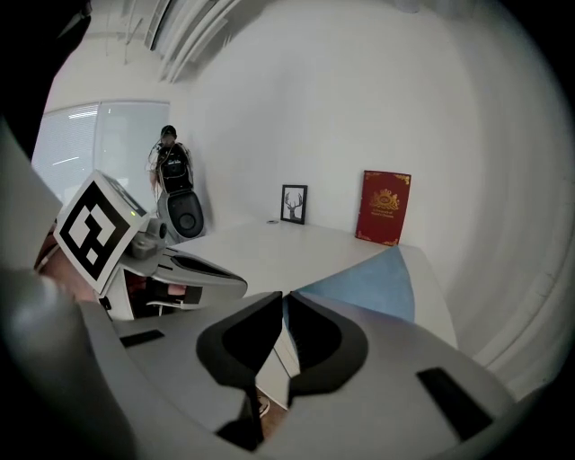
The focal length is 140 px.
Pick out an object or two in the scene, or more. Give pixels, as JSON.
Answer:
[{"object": "blue cover", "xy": [378, 282]}]

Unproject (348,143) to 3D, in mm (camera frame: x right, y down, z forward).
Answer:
(248, -351, 486)

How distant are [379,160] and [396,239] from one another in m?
0.308

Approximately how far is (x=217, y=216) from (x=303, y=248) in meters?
1.114

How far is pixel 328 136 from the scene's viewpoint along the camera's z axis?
1.716 feet

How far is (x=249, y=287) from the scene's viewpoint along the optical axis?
0.266m

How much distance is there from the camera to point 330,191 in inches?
23.25

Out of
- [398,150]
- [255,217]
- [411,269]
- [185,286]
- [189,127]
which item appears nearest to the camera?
[185,286]

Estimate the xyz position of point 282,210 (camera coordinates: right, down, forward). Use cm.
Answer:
(-3.4, -9.5, 75.7)

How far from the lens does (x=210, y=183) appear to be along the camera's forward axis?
1.224 meters

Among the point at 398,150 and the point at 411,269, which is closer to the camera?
the point at 411,269

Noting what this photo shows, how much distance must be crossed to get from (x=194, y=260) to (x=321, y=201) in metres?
0.577

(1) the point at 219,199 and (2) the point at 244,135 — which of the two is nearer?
(2) the point at 244,135

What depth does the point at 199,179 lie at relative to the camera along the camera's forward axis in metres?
1.395

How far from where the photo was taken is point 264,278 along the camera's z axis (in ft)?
0.964

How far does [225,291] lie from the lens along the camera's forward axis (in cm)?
12.2

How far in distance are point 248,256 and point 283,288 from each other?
0.169m

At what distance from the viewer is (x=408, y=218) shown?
42.0 centimetres
